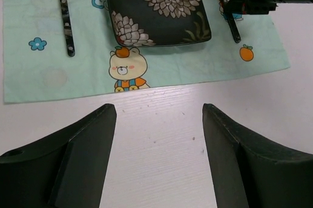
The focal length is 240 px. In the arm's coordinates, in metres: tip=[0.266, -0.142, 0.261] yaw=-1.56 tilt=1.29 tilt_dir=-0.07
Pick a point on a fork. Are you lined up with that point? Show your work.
Fork: pixel (62, 0)
Where the gripper would land if lowered vertically: (119, 150)
Error right in the image: about -0.122 m
Error up in the image: about 0.253 m
Image right, in the arm's axes = (cos(yaw), sin(yaw)) = (cos(-1.56), sin(-1.56)) = (0.011, -1.000)
Image up, in the arm's axes = (-sin(yaw), cos(yaw)) = (1.000, 0.011)
Move = error right * image right + error up * image up = -0.122 * (0.011, -1.000) + 0.253 * (1.000, 0.011) = (0.252, 0.125) m
Goal = tip + move = (0.266, -0.142) + (0.252, 0.125) = (0.518, -0.017) m
Length of the move = sqrt(0.252^2 + 0.125^2) = 0.281 m
Lined up (within 0.02 m)? 0.281 >= 0.02, so no
